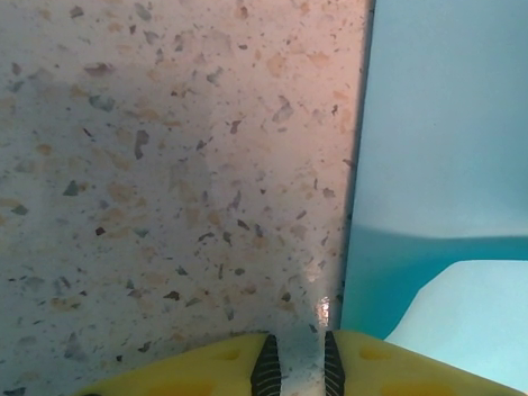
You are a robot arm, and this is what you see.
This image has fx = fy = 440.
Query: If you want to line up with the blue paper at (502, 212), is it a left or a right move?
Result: right
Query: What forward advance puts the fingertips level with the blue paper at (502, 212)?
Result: 3.0 centimetres
